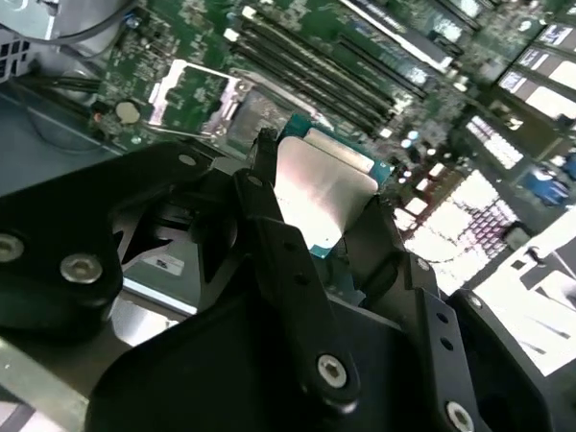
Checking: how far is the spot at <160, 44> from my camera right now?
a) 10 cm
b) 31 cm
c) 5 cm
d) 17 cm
b) 31 cm
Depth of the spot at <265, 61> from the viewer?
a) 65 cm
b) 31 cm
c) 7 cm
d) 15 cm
b) 31 cm
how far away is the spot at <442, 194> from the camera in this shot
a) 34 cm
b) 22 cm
a) 34 cm
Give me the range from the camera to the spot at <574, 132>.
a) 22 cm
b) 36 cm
a) 22 cm
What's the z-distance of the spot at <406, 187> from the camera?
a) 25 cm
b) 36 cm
b) 36 cm
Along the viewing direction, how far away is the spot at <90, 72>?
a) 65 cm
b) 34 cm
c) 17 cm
b) 34 cm
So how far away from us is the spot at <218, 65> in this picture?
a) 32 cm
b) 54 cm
a) 32 cm
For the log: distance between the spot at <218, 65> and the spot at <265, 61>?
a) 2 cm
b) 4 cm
b) 4 cm
